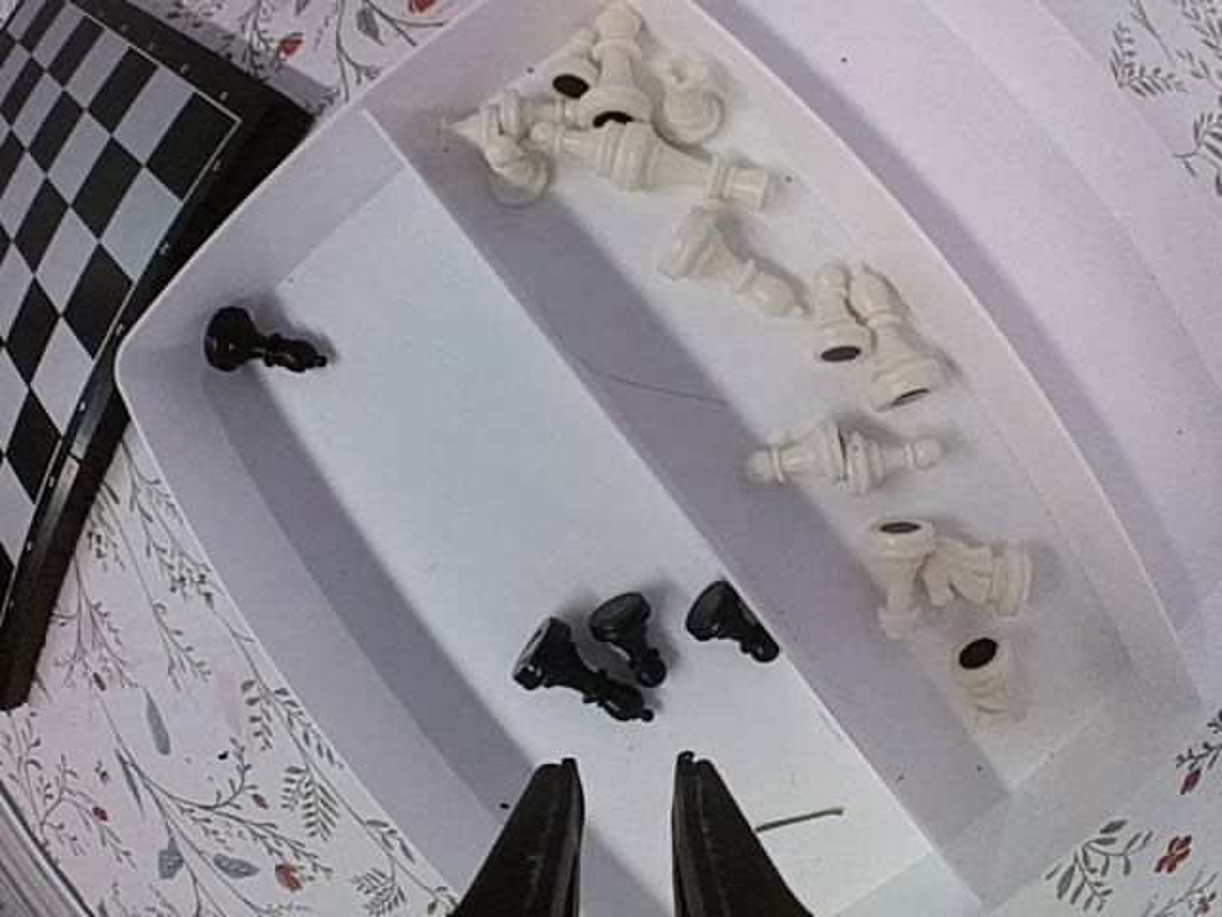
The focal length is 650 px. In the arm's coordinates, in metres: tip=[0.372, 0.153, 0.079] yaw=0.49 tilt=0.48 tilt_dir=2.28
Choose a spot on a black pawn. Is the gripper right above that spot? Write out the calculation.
Black pawn: at (621, 619)
Going straight down, the gripper lands at: (649, 670)
Offset right in the picture ≈ -0.006 m
Offset up in the picture ≈ 0.014 m
Picture right, in the arm's axes = (cos(yaw), sin(yaw)) = (cos(0.49), sin(0.49)) = (0.882, 0.471)
Picture up, in the arm's axes = (-sin(yaw), cos(yaw)) = (-0.471, 0.882)
Move = offset right × picture right + offset up × picture up = -0.006 × (0.882, 0.471) + 0.014 × (-0.471, 0.882) = (-0.012, 0.010) m
New position = tip + move = (0.372, 0.153) + (-0.012, 0.010) = (0.360, 0.163) m
Length of the move = √((-0.012)² + 0.010²) = 0.016 m
Lined up (within 0.02 m)? 0.016 < 0.02, so yes
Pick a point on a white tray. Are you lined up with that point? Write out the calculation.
White tray: at (396, 507)
Going straight down, the gripper lands at: (649, 670)
Offset right in the picture ≈ -0.069 m
Offset up in the picture ≈ 0.041 m
Picture right, in the arm's axes = (cos(yaw), sin(yaw)) = (cos(0.49), sin(0.49)) = (0.882, 0.471)
Picture up, in the arm's axes = (-sin(yaw), cos(yaw)) = (-0.471, 0.882)
Move = offset right × picture right + offset up × picture up = -0.069 × (0.882, 0.471) + 0.041 × (-0.471, 0.882) = (-0.080, 0.004) m
New position = tip + move = (0.372, 0.153) + (-0.080, 0.004) = (0.292, 0.157) m
Length of the move = √((-0.080)² + 0.004²) = 0.080 m
Lined up (within 0.02 m)? 0.080 ≥ 0.02, so no
